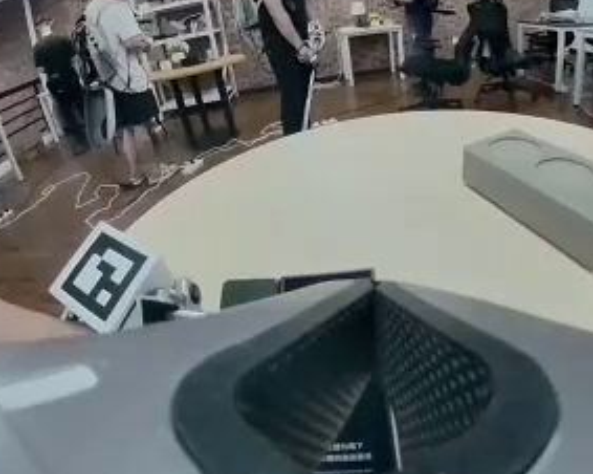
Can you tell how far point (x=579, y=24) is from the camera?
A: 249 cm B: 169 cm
B
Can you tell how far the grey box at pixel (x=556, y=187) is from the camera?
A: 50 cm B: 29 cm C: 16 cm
B
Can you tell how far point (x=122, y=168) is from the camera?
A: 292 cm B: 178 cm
A
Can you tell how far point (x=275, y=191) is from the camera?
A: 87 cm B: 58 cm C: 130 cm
B
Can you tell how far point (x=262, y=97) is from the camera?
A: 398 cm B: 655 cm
A
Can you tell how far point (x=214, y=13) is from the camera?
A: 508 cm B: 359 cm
B
